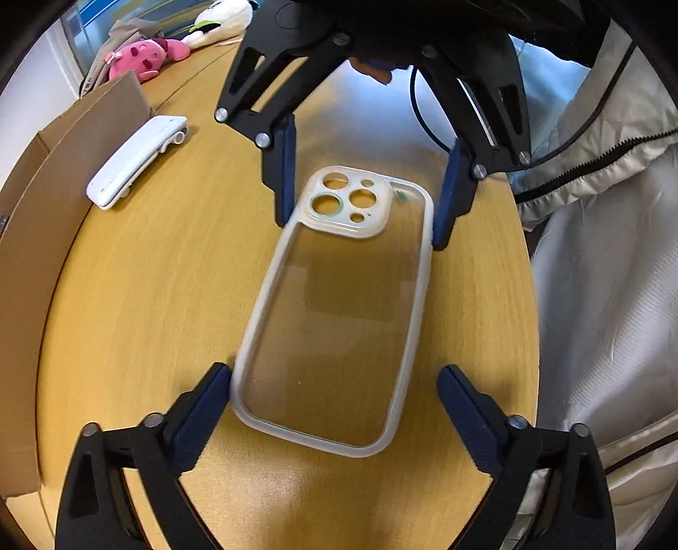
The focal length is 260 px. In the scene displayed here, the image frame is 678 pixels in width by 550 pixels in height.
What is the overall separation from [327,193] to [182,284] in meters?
0.10

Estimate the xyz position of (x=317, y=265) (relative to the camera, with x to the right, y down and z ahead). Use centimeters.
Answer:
(-1.0, -1.4, 13.9)

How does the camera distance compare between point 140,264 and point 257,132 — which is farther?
point 140,264

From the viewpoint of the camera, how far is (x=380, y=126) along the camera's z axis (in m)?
0.19

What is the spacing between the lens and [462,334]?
12.7cm

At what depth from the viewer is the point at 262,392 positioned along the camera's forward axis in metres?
0.12

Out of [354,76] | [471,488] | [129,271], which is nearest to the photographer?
[471,488]

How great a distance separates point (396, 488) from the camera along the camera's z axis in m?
0.10

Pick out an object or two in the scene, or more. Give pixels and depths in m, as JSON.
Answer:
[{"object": "phone case", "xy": [339, 305], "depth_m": 0.132}]

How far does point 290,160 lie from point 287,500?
17.2cm

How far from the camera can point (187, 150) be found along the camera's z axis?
0.588 feet

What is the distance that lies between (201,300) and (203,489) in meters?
0.11

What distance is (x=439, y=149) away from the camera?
17.8cm

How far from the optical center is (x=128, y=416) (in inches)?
4.20

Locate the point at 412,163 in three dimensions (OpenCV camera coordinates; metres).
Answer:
(0.057, -0.095, 0.170)

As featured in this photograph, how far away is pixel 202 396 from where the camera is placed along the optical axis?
0.276ft

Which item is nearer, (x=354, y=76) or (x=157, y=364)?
(x=157, y=364)

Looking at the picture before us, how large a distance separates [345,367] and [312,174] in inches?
4.93
